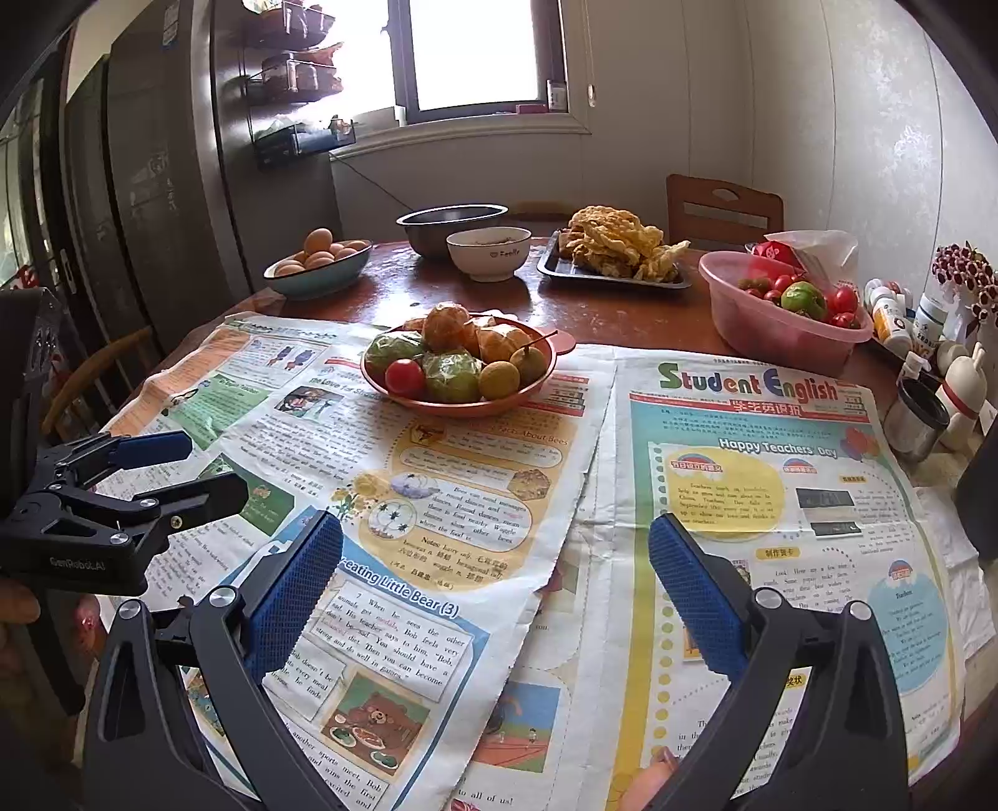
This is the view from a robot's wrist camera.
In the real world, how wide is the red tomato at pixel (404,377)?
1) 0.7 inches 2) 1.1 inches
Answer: 2) 1.1 inches
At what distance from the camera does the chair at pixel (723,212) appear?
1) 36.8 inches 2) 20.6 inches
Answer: 1) 36.8 inches
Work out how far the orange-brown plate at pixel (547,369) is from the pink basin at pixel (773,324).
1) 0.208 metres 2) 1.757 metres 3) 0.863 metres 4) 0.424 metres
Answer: 1) 0.208 metres
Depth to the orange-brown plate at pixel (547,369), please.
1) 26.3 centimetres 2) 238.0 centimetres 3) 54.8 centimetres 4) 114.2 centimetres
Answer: 1) 26.3 centimetres
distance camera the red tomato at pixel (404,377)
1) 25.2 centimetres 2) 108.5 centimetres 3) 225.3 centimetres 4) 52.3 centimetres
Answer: 1) 25.2 centimetres
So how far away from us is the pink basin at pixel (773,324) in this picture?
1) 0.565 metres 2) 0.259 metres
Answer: 2) 0.259 metres
